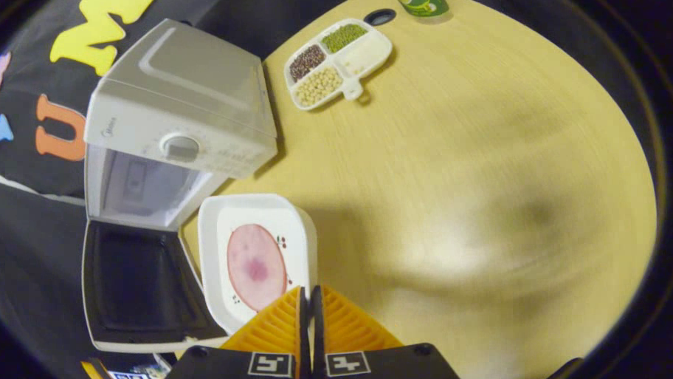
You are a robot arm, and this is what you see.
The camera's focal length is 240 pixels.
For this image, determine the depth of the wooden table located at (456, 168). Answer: ~18 cm
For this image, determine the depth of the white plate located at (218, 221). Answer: ~23 cm
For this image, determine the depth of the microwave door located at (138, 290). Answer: ~31 cm
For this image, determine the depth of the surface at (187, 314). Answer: ~36 cm
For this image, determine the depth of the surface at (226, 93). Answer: ~26 cm
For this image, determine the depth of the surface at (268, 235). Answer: ~19 cm
